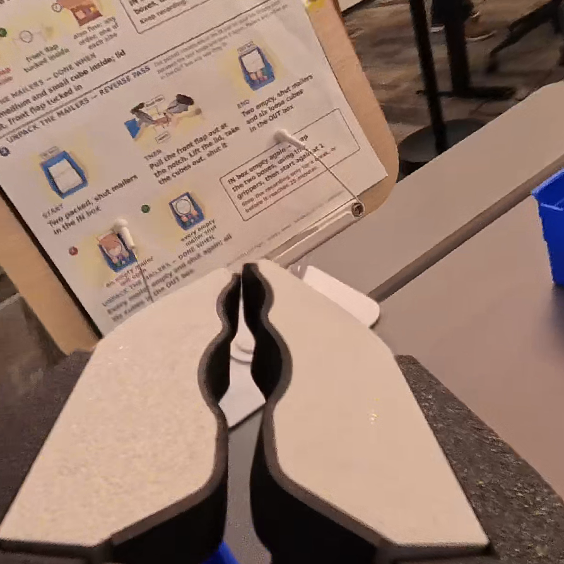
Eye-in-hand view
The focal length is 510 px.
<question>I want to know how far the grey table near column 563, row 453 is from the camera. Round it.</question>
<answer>About 37 cm</answer>
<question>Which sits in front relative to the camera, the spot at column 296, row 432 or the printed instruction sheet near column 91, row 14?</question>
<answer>The spot at column 296, row 432</answer>
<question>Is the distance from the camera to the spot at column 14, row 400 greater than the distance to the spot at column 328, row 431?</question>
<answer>Yes</answer>
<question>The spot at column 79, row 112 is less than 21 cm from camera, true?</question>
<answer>No</answer>
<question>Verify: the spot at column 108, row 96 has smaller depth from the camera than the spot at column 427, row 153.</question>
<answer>Yes</answer>
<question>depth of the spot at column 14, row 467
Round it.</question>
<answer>About 7 cm</answer>
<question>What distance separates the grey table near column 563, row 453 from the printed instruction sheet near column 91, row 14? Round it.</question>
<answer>About 46 cm</answer>
